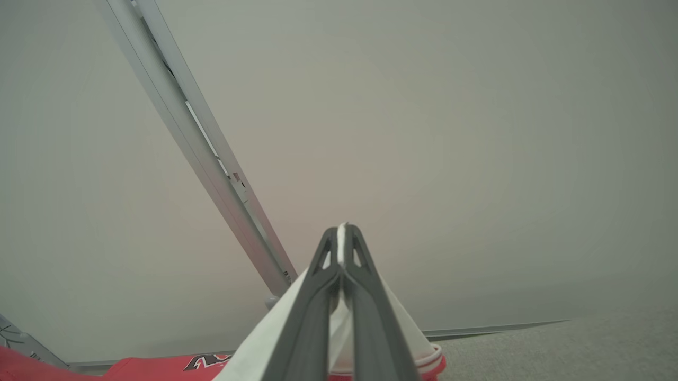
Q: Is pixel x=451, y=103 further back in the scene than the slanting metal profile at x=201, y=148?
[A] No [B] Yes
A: A
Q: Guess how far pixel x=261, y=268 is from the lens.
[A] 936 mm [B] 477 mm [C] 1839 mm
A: B
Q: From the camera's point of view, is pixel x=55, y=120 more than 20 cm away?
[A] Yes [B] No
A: A
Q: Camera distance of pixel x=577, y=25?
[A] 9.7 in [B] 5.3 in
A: A
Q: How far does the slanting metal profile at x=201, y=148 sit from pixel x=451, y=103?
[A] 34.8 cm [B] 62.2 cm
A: A
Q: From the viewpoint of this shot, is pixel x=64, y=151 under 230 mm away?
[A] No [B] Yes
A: A
